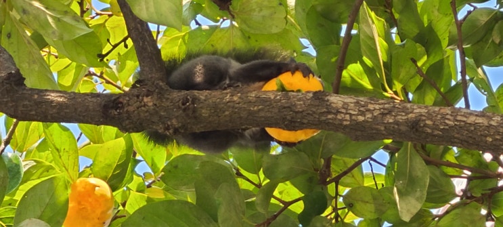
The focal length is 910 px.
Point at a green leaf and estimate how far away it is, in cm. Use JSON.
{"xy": [410, 181], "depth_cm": 87.7}
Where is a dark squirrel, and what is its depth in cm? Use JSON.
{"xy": [222, 80], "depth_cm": 106.4}
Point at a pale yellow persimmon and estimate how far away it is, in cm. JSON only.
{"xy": [293, 86], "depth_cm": 90.7}
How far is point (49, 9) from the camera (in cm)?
91.1
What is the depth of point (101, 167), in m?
0.994
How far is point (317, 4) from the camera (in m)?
0.947
